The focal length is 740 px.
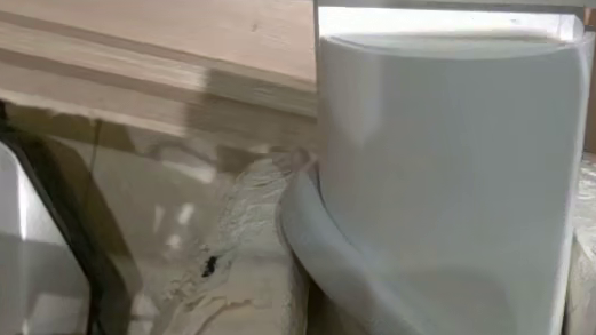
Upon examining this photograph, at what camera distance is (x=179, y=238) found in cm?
90.6

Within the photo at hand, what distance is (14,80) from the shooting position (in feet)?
1.493

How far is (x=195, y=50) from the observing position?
627 mm

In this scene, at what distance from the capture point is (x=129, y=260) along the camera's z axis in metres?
0.912

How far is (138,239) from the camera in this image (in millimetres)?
908

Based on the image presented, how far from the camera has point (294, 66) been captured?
62.0 cm

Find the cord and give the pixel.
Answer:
(364,296)

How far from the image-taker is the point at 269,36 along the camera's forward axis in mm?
625

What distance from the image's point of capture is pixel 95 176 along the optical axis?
902mm
